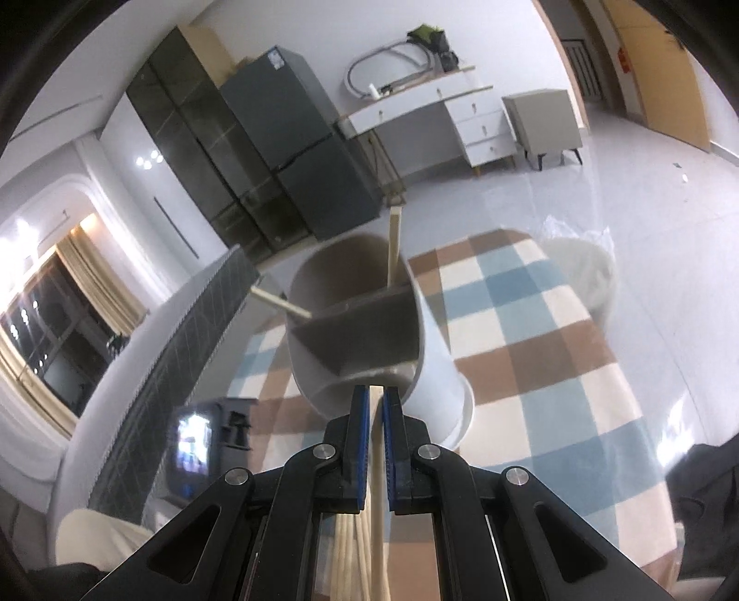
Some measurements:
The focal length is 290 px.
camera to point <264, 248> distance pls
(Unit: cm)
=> around 216.4 cm
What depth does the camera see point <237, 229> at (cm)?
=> around 204.7 cm
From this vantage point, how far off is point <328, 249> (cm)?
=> around 21.5 cm
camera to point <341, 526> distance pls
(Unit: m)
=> around 0.217 m
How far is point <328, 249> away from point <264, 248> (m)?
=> around 2.205 m
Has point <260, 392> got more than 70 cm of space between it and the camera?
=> no
